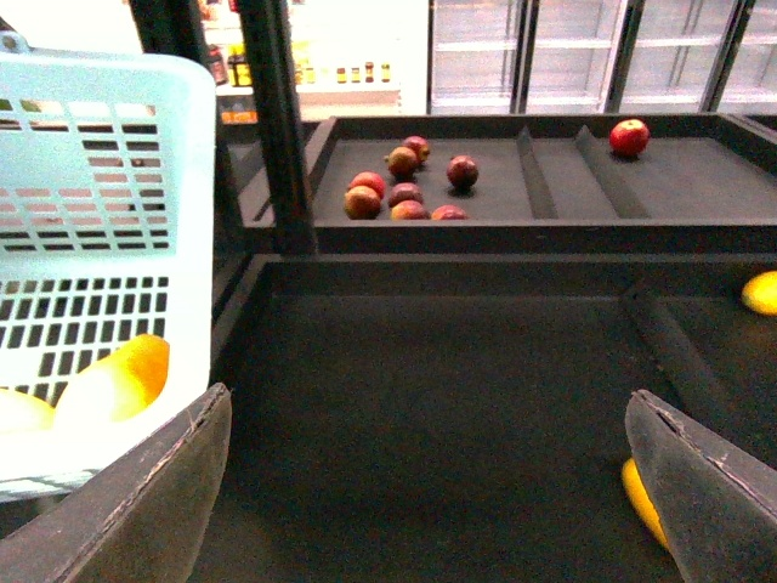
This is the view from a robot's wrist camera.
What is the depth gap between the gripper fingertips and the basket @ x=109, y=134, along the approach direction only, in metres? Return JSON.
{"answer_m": 0.290}
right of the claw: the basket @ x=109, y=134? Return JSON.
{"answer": false}
